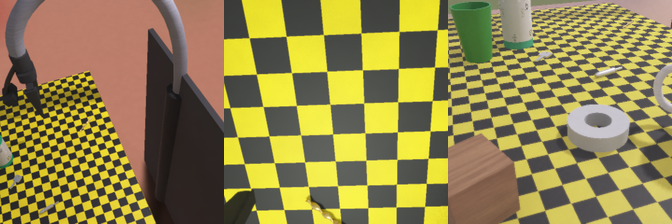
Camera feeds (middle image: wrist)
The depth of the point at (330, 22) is 174 millimetres.
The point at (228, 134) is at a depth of 215 millimetres.
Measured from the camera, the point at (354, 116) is 199 millimetres away.
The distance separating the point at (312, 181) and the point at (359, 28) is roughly 126 millimetres.
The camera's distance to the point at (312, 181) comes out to 227 millimetres.
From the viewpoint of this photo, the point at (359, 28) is 174 millimetres away.
